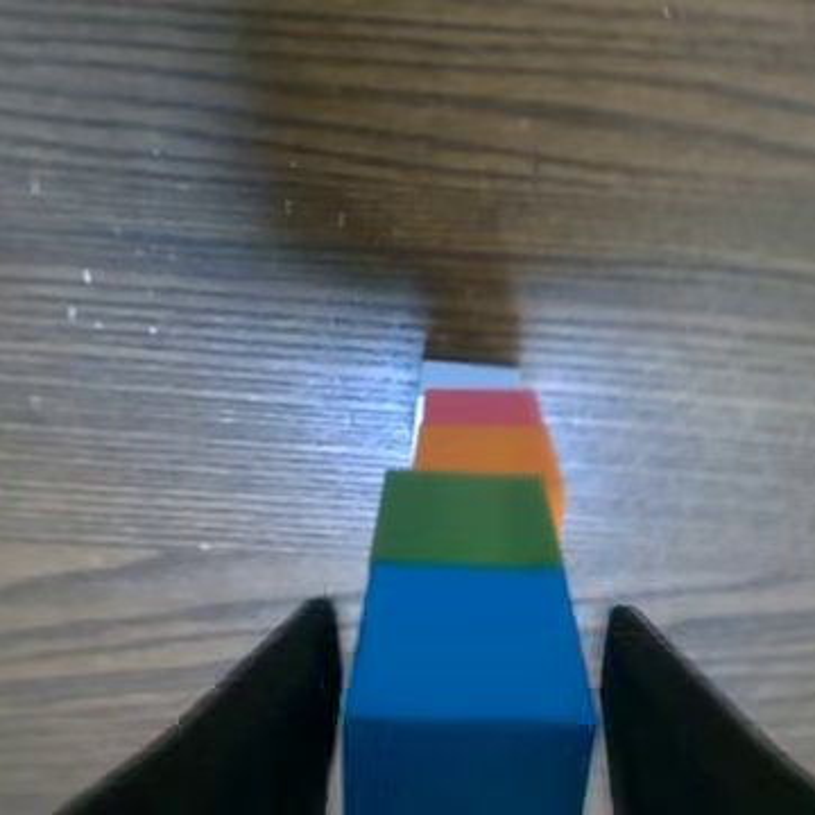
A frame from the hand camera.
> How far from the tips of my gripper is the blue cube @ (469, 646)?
approx 1.9 centimeters
